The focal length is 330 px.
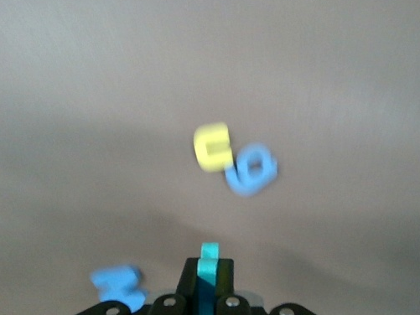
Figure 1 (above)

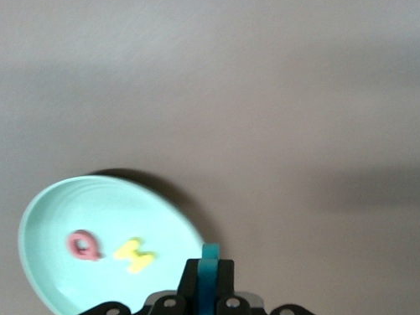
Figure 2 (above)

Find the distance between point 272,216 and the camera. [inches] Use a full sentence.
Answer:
The photo places point 272,216 at a depth of 11.5 inches.
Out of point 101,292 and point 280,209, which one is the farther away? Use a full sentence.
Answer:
From the camera's viewpoint, the farther of point 101,292 and point 280,209 is point 101,292.
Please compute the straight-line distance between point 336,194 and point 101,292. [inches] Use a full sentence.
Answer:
Point 101,292 lies at a distance from point 336,194 of about 10.8 inches.
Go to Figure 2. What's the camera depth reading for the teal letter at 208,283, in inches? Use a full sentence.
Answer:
The teal letter at 208,283 lies at roughly 5.5 inches from the camera.
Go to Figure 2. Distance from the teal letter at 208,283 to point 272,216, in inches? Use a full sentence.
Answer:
The direct distance between point 272,216 and the teal letter at 208,283 works out to 6.4 inches.
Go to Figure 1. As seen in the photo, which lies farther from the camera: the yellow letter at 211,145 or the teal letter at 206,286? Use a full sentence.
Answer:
Of the yellow letter at 211,145 and the teal letter at 206,286, the camera is farther from the yellow letter.
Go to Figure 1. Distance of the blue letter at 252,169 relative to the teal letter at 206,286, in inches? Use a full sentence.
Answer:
The vector from the teal letter at 206,286 to the blue letter at 252,169 has a length of 3.8 inches.
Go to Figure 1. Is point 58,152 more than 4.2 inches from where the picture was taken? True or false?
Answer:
True
